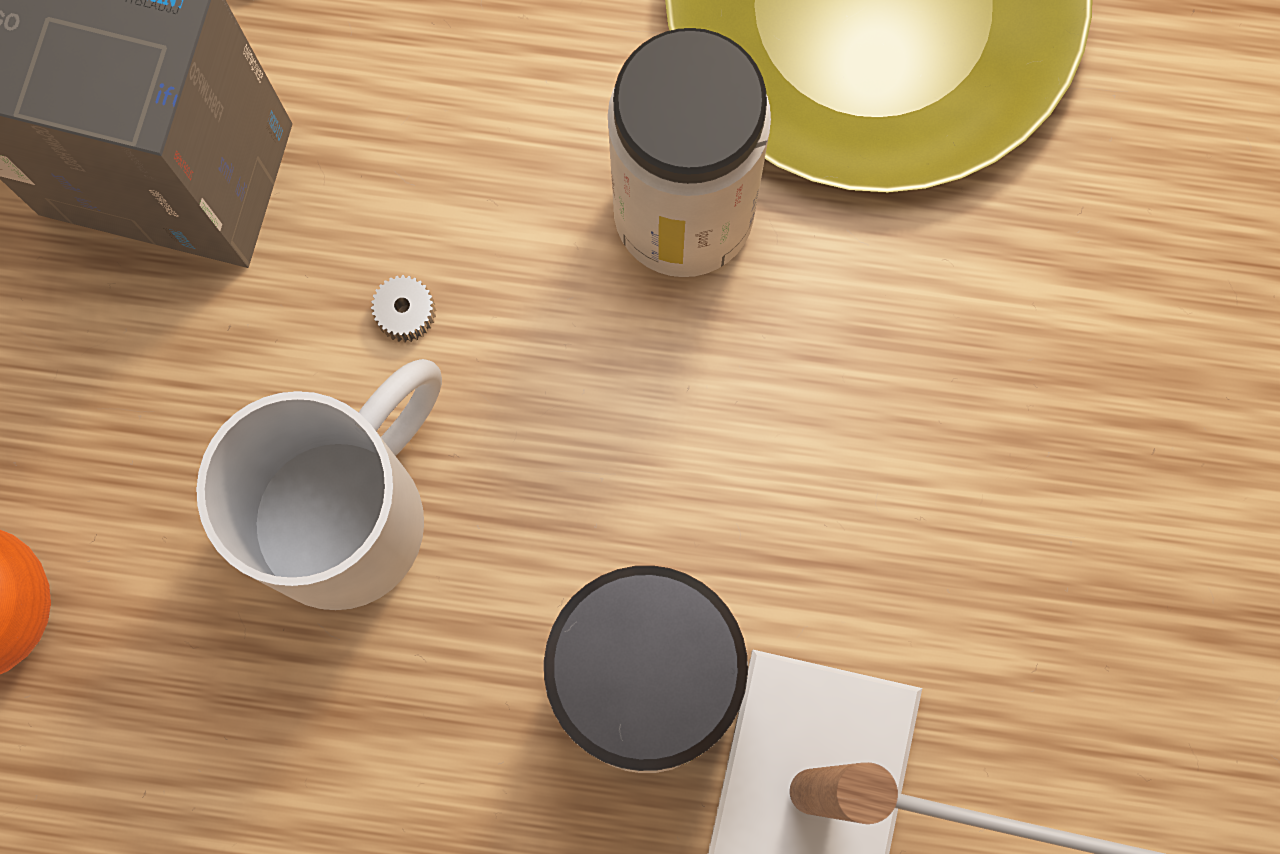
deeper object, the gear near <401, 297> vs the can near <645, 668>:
The gear.
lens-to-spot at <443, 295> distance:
83.1 cm.
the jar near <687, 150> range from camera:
69.4 cm.
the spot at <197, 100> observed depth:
70.9 cm.
